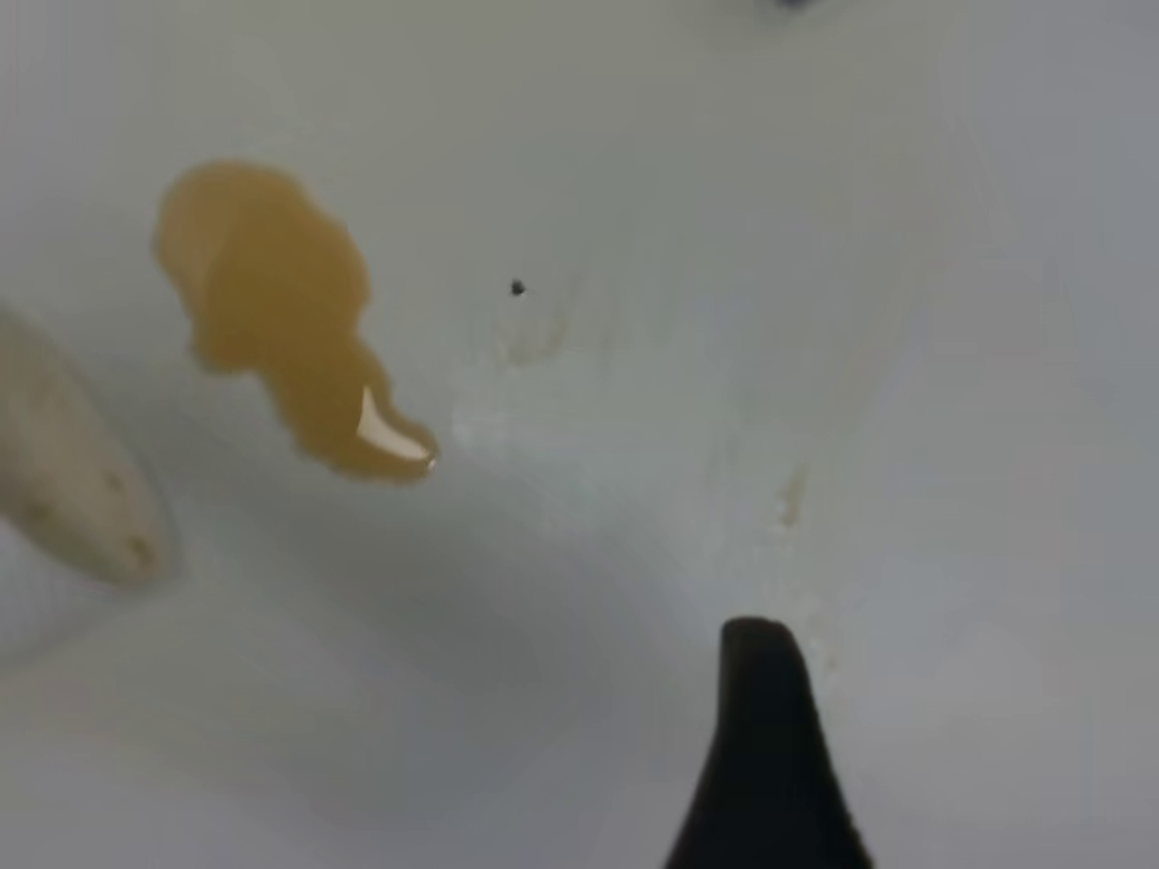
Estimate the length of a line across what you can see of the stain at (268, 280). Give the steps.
True size ≈ 9.3 cm
Opposite edges: (221, 163), (346, 475)
Apparent size = sqrt((346 - 221)^2 + (475 - 163)^2) = 336 px
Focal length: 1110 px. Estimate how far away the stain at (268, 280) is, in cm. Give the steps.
Distance = focal length * true size / apparent size = 1110 * 9.3 / 336 = 30.7 cm
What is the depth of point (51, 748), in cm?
28.4
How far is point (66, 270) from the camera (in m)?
0.300
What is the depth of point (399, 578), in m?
0.300
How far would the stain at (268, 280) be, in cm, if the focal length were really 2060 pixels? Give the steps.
Distance = focal length * true size / apparent size = 2060 * 9.3 / 336 = 57.0 cm
